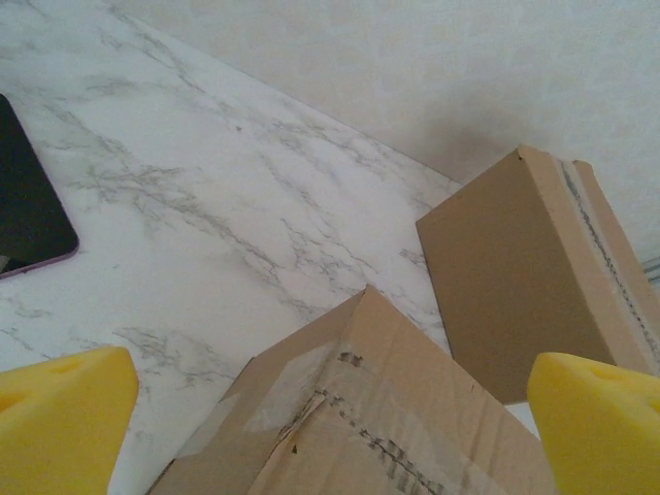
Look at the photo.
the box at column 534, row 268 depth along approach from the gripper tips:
24.8 centimetres
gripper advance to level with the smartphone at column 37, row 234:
17.9 centimetres
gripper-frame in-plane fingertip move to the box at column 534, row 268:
right 18.5 centimetres, down 12.9 centimetres
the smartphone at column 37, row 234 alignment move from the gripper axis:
left 21.1 centimetres, down 6.0 centimetres
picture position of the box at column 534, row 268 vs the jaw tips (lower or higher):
higher
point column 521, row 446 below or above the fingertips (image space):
below
